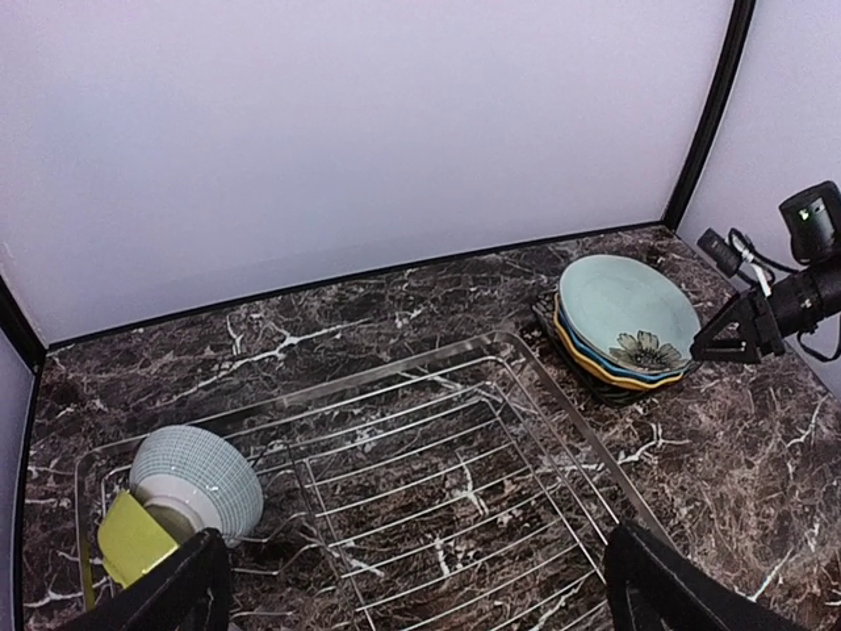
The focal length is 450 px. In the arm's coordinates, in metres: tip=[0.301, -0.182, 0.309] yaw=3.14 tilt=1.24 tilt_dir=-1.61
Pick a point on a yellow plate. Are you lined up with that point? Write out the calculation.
Yellow plate: at (133, 539)
Spot straight below the gripper: below the picture
Offset right in the picture ≈ -0.166 m
Offset up in the picture ≈ 0.039 m
Picture right, in the arm's axes = (cos(yaw), sin(yaw)) = (cos(3.14), sin(3.14)) = (-1.000, 0.002)
Picture up, in the arm's axes = (-sin(yaw), cos(yaw)) = (-0.002, -1.000)
Move = offset right × picture right + offset up × picture up = -0.166 × (-1.000, 0.002) + 0.039 × (-0.002, -1.000) = (0.166, -0.039) m
Target = tip + move = (0.301, -0.182) + (0.166, -0.039) = (0.467, -0.221) m
Length of the move = √(0.166² + (-0.039)²) = 0.171 m
Lined up (within 0.02 m)? 0.171 ≥ 0.02, so no
